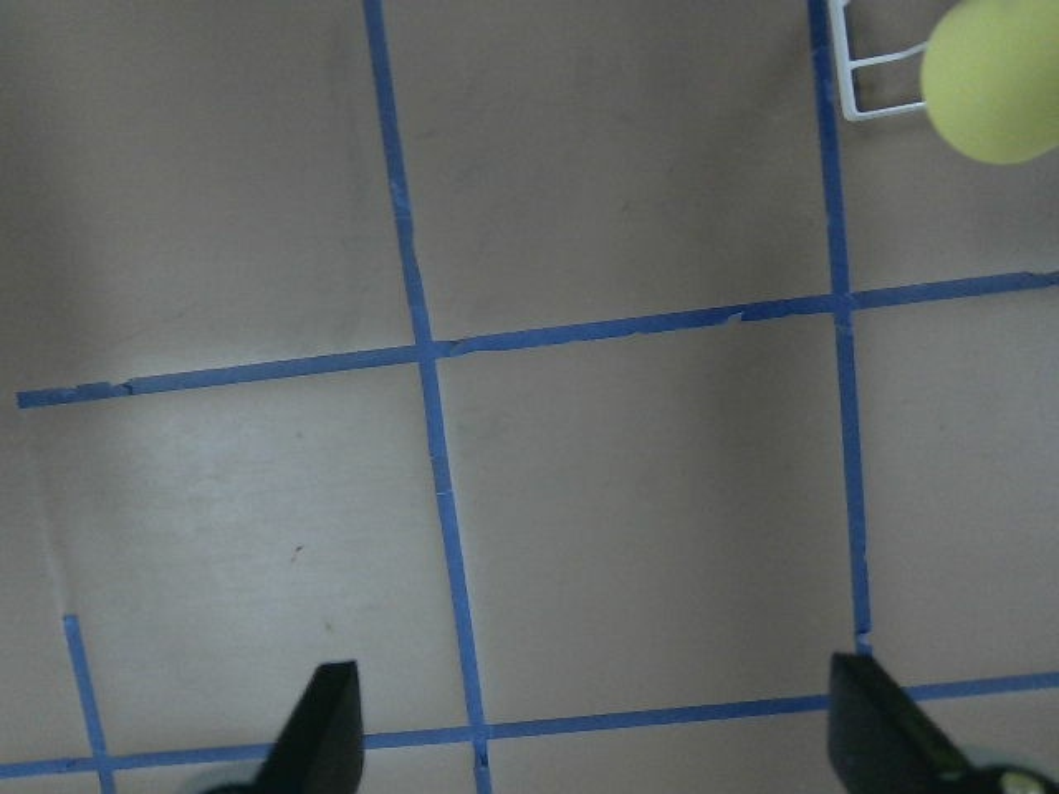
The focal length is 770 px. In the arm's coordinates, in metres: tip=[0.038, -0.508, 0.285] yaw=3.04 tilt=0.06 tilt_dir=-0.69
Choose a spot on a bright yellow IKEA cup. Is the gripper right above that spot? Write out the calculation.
Bright yellow IKEA cup: at (990, 62)
Where the gripper would land: (578, 455)
Gap right in the image ≈ 0.168 m
Gap up in the image ≈ 0.177 m
Image right, in the arm's axes = (cos(yaw), sin(yaw)) = (cos(3.04), sin(3.04)) = (-0.995, 0.101)
Image up, in the arm's axes = (-sin(yaw), cos(yaw)) = (-0.101, -0.995)
Move = gap right * image right + gap up * image up = 0.168 * (-0.995, 0.101) + 0.177 * (-0.101, -0.995) = (-0.185, -0.159) m
Target = tip + move = (0.038, -0.508) + (-0.185, -0.159) = (-0.147, -0.667) m
Length of the move = sqrt((-0.185)^2 + (-0.159)^2) = 0.244 m
Lined up (within 0.02 m)? 0.244 >= 0.02, so no
